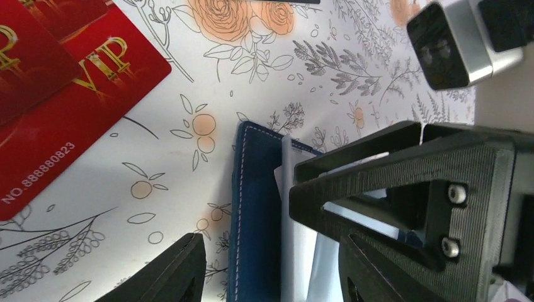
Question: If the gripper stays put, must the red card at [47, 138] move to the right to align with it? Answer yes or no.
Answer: Yes.

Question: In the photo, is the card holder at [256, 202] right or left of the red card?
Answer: Right.

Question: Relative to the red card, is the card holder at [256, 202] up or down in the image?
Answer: Down.

